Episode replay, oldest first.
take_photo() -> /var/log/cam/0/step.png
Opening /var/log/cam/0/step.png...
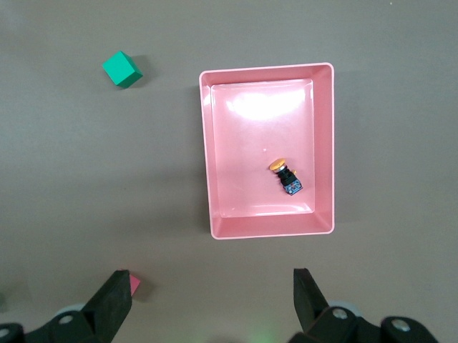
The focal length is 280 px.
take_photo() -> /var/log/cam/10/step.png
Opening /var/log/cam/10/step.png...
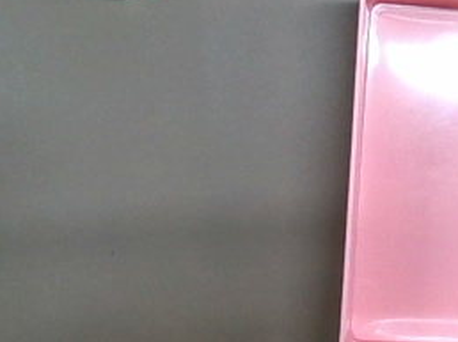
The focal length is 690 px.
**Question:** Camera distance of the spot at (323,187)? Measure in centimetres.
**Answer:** 61.1

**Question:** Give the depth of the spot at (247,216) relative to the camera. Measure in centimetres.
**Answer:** 62.5

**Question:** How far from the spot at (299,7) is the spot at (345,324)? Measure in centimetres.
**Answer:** 27.3

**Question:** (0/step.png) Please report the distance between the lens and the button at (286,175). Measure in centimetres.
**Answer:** 59.5

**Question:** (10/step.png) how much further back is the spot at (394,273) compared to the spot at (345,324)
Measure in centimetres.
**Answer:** 9.3

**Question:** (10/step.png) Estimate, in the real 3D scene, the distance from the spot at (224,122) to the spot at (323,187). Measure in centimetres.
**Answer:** 10.3

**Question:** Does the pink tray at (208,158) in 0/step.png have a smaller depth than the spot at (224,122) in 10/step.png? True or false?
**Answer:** True.

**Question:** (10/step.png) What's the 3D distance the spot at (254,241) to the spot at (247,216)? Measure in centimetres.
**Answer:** 2.3

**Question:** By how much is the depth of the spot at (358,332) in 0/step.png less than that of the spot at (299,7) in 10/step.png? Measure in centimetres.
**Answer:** 50.7

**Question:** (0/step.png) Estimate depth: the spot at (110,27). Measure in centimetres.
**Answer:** 58.1

